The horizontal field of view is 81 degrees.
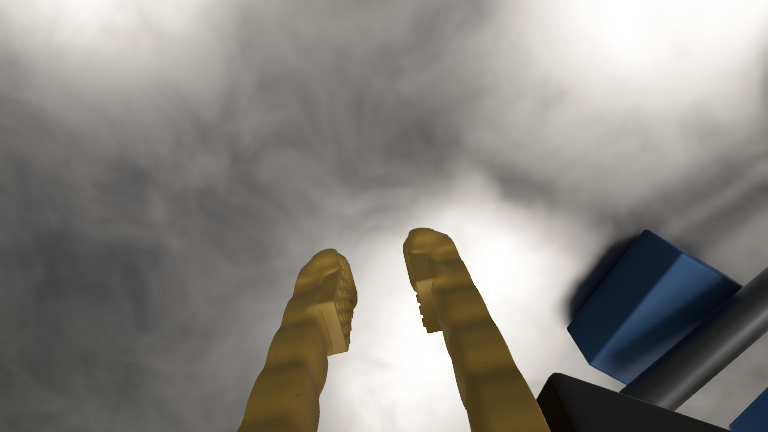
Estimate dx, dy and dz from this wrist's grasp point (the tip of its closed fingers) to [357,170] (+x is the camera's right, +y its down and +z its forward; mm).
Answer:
(-14, -48, 97)

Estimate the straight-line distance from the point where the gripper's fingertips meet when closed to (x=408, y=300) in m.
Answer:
0.128

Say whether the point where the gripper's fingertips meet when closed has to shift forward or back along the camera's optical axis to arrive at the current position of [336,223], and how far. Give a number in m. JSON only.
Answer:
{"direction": "forward", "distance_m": 0.108}

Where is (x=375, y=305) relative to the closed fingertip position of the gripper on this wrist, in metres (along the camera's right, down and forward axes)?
(-0.004, 0.037, 0.124)

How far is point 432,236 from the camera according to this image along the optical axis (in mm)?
161

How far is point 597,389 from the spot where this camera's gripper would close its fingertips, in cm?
9.3

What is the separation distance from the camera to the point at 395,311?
0.974 ft

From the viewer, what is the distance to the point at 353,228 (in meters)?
0.281

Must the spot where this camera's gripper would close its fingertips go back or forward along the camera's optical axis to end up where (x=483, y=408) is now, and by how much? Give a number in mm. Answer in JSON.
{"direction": "back", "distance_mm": 91}

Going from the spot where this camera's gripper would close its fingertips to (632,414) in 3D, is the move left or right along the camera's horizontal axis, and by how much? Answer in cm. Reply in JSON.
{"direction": "right", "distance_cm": 4.9}

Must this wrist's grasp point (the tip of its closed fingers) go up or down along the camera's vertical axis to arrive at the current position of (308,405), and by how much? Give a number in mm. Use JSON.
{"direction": "down", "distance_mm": 21}

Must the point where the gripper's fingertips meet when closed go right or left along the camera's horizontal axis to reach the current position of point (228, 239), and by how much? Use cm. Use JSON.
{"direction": "left", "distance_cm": 9.7}

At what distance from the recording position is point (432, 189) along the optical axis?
10.67 inches

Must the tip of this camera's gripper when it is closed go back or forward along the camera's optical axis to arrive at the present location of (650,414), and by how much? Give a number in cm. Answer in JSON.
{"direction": "back", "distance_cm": 8.3}

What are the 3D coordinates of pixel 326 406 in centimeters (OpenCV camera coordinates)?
(-4.1, 13.5, 32.2)

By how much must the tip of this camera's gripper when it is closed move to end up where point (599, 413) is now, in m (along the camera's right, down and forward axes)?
(0.041, 0.015, -0.089)

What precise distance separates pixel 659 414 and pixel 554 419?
2.3 cm

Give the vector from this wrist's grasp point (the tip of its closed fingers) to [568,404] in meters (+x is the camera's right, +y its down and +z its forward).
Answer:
(0.036, 0.014, -0.088)
